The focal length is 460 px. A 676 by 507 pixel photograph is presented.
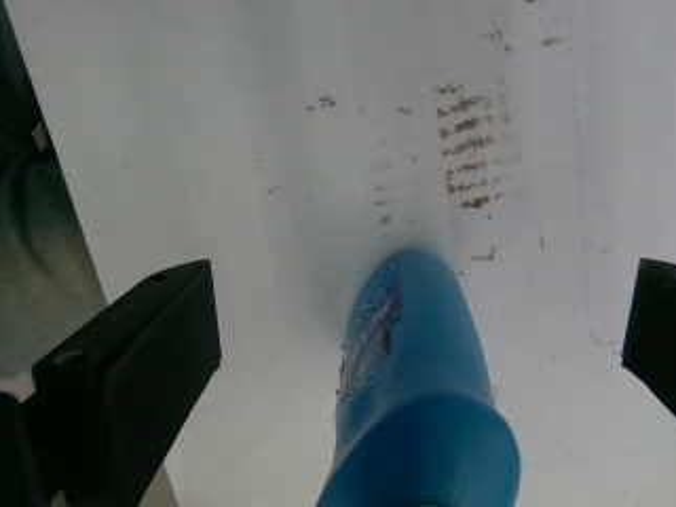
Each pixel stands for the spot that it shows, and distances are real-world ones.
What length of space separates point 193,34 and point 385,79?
0.108 metres

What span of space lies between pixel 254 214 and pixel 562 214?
0.604ft

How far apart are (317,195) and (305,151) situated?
0.087 feet

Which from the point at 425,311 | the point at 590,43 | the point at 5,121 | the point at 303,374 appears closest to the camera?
the point at 425,311

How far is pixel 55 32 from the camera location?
26.5 cm

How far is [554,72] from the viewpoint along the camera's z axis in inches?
9.48

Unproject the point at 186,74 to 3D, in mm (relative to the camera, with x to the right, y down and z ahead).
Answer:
(-84, -100, 263)

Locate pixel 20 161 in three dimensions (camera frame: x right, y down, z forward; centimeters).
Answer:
(-29.9, -8.7, 45.9)

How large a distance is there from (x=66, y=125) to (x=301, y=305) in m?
0.172

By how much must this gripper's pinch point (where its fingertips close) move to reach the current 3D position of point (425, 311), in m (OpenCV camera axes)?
(0.019, 0.018, 0.083)

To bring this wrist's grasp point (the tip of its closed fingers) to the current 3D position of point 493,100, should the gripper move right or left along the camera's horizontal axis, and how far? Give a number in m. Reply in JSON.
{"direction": "right", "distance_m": 0.068}

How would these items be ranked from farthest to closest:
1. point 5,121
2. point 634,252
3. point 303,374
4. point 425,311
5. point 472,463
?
point 5,121, point 303,374, point 634,252, point 425,311, point 472,463

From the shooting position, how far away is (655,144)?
24.5 cm

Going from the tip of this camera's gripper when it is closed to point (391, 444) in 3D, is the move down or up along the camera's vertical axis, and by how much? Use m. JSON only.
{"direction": "down", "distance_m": 0.044}

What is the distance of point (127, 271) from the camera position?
0.301 metres

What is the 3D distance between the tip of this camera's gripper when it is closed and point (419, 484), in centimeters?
5.2

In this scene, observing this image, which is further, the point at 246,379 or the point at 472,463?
the point at 246,379

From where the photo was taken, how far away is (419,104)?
0.253 metres

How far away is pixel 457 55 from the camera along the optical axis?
24.4 centimetres

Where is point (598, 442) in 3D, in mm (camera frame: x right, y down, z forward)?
(179, 130, 300)

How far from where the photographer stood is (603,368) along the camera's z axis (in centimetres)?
28.5

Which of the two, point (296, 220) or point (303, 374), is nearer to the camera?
point (296, 220)

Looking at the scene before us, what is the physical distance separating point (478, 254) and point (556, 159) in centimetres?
7.1

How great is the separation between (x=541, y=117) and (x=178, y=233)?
0.225 metres

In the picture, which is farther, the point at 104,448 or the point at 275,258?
the point at 275,258

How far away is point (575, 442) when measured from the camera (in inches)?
11.87

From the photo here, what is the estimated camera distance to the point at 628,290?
0.269 meters
